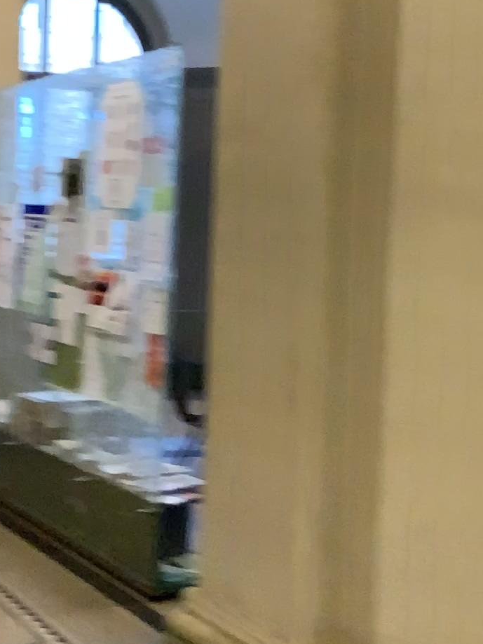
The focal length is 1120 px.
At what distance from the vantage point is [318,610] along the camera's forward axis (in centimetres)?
367

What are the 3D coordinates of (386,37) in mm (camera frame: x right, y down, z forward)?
(454, -890, 3487)

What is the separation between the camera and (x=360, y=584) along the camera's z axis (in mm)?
3629

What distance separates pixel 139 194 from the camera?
4.80 m

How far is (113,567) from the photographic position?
194 inches

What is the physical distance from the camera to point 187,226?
421 centimetres

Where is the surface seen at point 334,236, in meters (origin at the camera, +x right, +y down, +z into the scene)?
(0.30, -0.27, 3.58)

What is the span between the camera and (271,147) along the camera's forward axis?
357cm

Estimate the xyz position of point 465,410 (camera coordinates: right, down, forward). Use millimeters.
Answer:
(738, 289, 3746)

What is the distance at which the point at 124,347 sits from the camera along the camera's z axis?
16.1 feet

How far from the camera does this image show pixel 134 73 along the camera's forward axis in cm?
484

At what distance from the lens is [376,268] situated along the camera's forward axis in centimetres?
355
